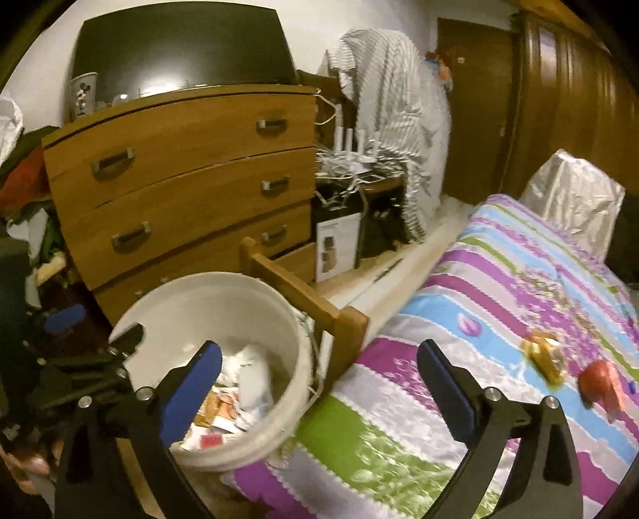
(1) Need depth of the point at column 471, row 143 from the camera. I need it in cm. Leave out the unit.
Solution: 184.2
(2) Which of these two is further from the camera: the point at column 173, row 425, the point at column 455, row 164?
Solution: point at column 455, row 164
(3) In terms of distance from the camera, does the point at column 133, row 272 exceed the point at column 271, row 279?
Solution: Yes
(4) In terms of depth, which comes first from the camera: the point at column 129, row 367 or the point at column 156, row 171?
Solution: point at column 129, row 367
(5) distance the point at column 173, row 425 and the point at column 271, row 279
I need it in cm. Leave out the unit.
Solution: 31.0
